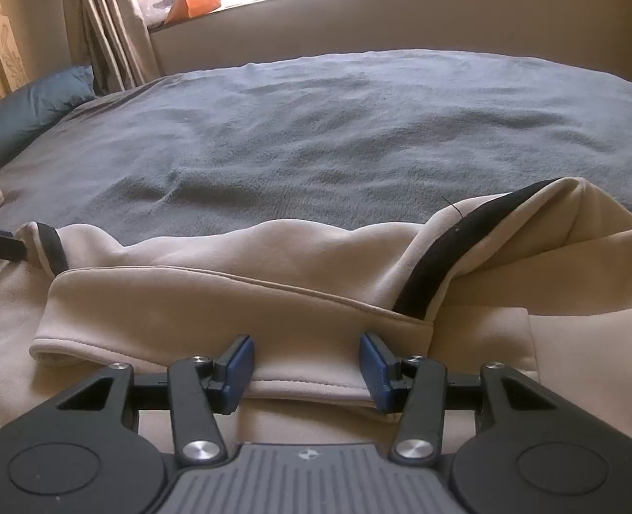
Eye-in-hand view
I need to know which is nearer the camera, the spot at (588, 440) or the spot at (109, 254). spot at (588, 440)
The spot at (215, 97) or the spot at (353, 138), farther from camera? spot at (215, 97)
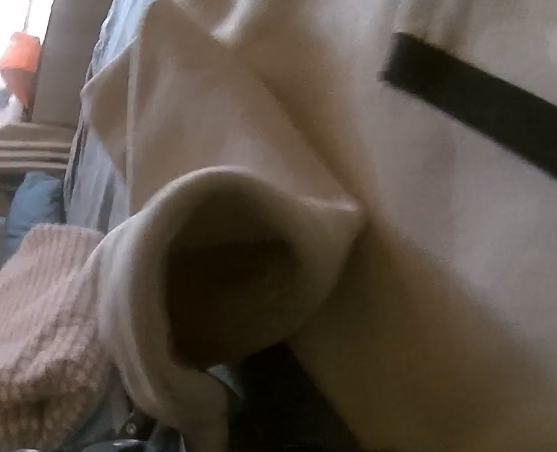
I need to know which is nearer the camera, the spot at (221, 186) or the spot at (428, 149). spot at (221, 186)
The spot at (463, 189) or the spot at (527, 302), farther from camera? spot at (463, 189)
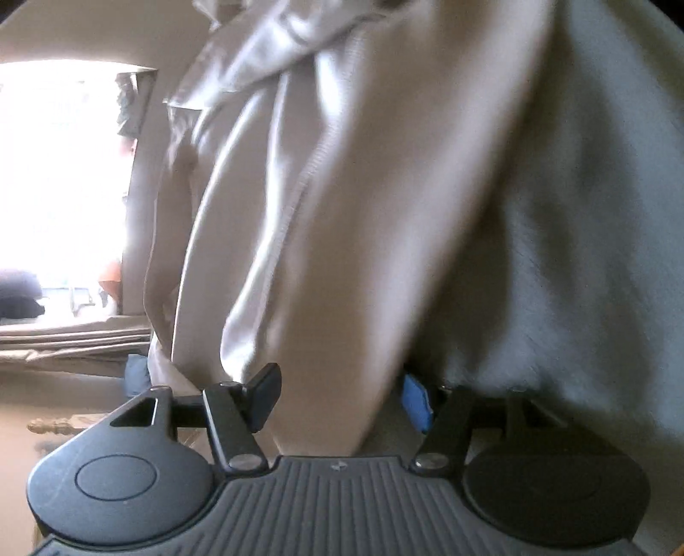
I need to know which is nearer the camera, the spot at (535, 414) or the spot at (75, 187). spot at (535, 414)
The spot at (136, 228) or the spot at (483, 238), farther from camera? spot at (136, 228)
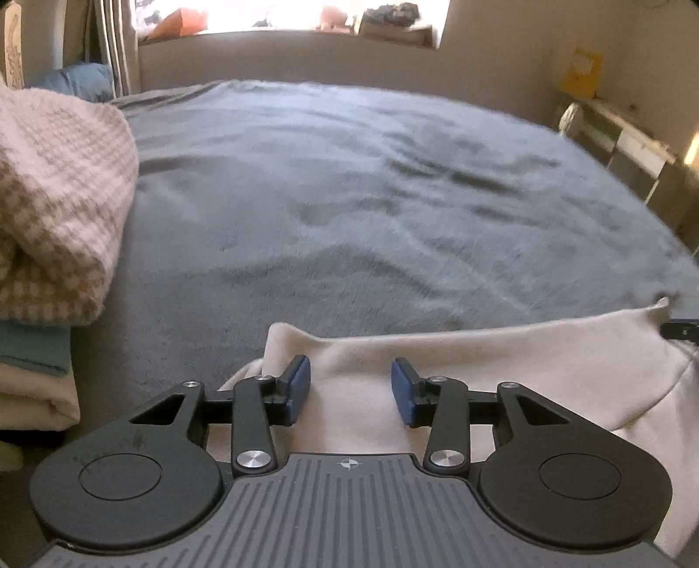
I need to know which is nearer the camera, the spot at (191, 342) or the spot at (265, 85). spot at (191, 342)
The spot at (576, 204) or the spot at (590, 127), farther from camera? spot at (590, 127)
